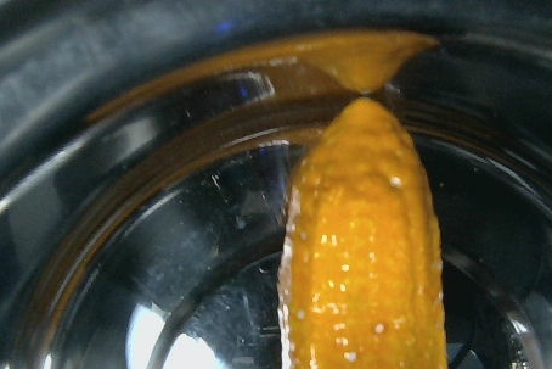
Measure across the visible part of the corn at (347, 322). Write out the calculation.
Actual size ≈ 4.1 cm
Edge pixels: (281, 322), (443, 322)
Apparent size = 443 - 281 = 162 px
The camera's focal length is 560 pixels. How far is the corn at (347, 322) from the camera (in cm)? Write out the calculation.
Distance from the camera = focal length * actual size / apparent size = 560 * 4.1 / 162 = 14.2 cm
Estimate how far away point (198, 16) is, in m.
0.113
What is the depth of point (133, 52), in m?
0.115
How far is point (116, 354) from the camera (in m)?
0.178
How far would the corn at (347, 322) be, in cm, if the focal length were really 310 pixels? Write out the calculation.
Distance from the camera = focal length * actual size / apparent size = 310 * 4.1 / 162 = 7.8 cm
